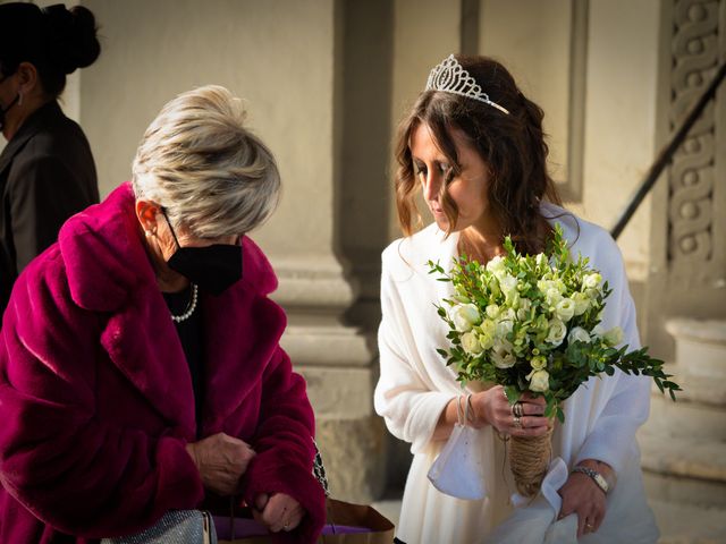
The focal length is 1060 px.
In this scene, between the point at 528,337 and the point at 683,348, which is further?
the point at 683,348

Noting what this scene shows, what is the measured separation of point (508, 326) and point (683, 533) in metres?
2.12

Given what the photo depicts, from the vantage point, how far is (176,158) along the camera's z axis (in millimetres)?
2117

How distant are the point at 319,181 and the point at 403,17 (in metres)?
0.94

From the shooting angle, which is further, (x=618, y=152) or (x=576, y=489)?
(x=618, y=152)

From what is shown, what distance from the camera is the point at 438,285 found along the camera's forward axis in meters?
2.76

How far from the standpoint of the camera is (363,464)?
464 centimetres

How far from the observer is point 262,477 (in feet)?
7.37

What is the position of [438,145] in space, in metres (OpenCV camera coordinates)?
(0.19, -0.31, 2.63)

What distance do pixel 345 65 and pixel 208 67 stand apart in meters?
0.66

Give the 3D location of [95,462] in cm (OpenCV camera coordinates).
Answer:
(-53, 38, 209)

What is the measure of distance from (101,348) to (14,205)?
98 centimetres

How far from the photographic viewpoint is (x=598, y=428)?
8.82ft

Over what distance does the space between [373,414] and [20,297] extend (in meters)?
2.67

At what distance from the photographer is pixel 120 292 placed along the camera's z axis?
214 cm

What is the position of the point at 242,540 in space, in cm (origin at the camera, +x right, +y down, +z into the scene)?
(-25, 54, 215)

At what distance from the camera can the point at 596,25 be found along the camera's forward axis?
5086 mm

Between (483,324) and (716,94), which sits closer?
(483,324)

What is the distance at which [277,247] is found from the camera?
470cm

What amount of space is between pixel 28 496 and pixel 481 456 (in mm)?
1157

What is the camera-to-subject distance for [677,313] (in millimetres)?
5066
